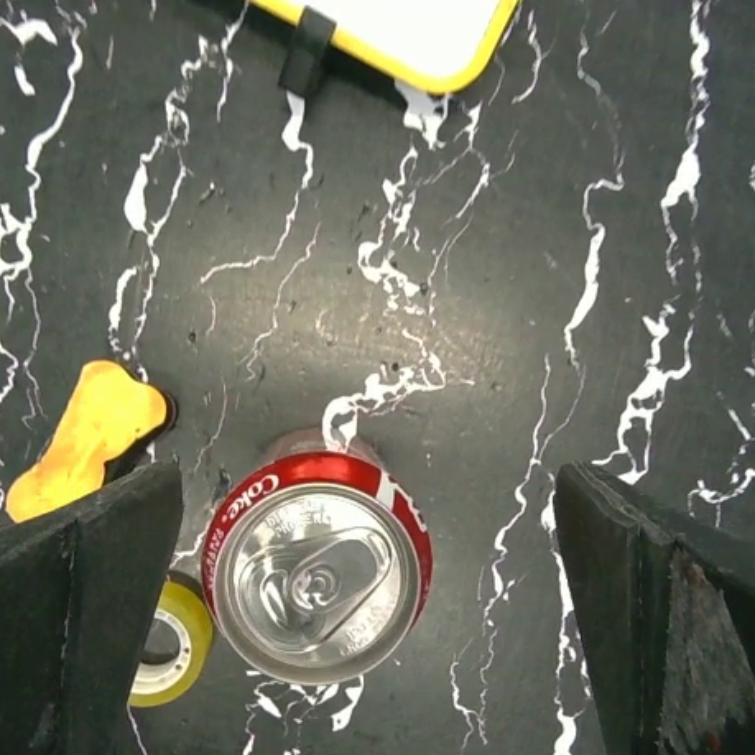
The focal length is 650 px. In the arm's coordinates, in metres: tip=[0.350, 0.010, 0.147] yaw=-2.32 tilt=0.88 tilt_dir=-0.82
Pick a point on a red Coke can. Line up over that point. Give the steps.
Red Coke can: at (318, 561)
Where the gripper would land: (362, 460)
Offset right in the image ≈ -0.012 m
Offset up in the image ≈ -0.025 m
Image right, in the arm's axes = (cos(yaw), sin(yaw)) = (cos(-2.32), sin(-2.32)) = (-0.681, -0.732)
Image up, in the arm's axes = (-sin(yaw), cos(yaw)) = (0.732, -0.681)
Move = offset right × image right + offset up × image up = -0.012 × (-0.681, -0.732) + (-0.025) × (0.732, -0.681) = (-0.010, 0.026) m
New position = tip + move = (0.350, 0.010) + (-0.010, 0.026) = (0.340, 0.036) m
Length of the move = √((-0.010)² + 0.026²) = 0.028 m
Lined up already (within 0.02 m)? 0.028 ≥ 0.02, so no
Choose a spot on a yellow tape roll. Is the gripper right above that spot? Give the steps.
Yellow tape roll: at (186, 645)
Where the gripper would land: (362, 460)
Offset right in the image ≈ -0.067 m
Offset up in the image ≈ -0.085 m
Image right, in the arm's axes = (cos(yaw), sin(yaw)) = (cos(-2.32), sin(-2.32)) = (-0.681, -0.732)
Image up, in the arm's axes = (-sin(yaw), cos(yaw)) = (0.732, -0.681)
Move = offset right × image right + offset up × image up = -0.067 × (-0.681, -0.732) + (-0.085) × (0.732, -0.681) = (-0.017, 0.107) m
New position = tip + move = (0.350, 0.010) + (-0.017, 0.107) = (0.333, 0.117) m
Length of the move = √((-0.017)² + 0.107²) = 0.108 m
Lined up (within 0.02 m)? 0.108 ≥ 0.02, so no
